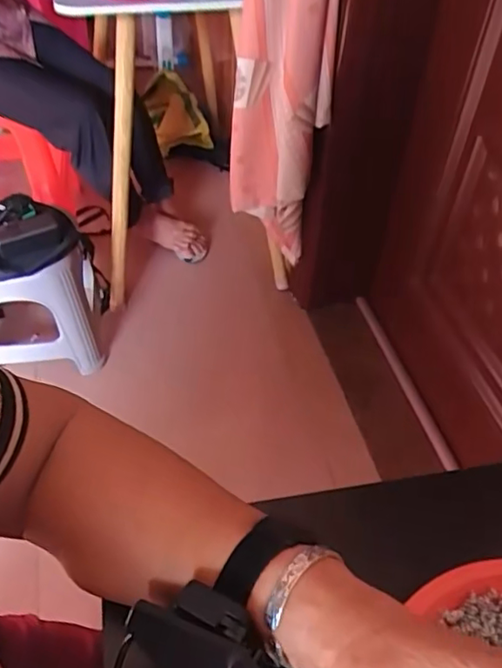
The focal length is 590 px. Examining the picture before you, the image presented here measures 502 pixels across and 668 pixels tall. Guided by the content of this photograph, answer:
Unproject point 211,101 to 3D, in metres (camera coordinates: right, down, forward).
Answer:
(-0.145, -0.858, 2.209)

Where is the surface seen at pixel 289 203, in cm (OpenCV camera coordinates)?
(8.3, -28.5, 130.0)

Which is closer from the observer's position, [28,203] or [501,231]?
[501,231]

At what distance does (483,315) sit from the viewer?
1.121 m

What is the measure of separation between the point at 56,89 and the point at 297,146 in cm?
53.4

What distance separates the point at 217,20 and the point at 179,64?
0.555 metres

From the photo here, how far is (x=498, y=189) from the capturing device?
103.3 centimetres

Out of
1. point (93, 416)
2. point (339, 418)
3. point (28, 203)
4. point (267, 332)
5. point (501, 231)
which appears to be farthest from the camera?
point (267, 332)

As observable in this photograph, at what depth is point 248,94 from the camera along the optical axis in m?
1.176

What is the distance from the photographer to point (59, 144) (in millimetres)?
1338

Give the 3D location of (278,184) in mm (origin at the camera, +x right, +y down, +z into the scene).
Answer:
(60, -321, 1285)

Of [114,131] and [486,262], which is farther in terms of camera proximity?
[114,131]

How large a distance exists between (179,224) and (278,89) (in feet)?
1.989

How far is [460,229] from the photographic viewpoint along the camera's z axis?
1.180 metres

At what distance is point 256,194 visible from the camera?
4.406 feet

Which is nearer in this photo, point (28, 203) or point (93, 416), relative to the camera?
point (93, 416)

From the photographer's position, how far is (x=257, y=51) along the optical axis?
43.50 inches

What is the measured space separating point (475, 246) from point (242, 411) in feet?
2.277

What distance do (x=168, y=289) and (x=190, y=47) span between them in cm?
111.4

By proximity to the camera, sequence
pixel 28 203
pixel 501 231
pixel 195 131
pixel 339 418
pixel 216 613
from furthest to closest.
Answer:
pixel 195 131, pixel 339 418, pixel 28 203, pixel 501 231, pixel 216 613

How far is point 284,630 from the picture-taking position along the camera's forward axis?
0.259 meters

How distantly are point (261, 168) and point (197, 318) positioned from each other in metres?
0.488

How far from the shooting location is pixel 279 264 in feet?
5.103
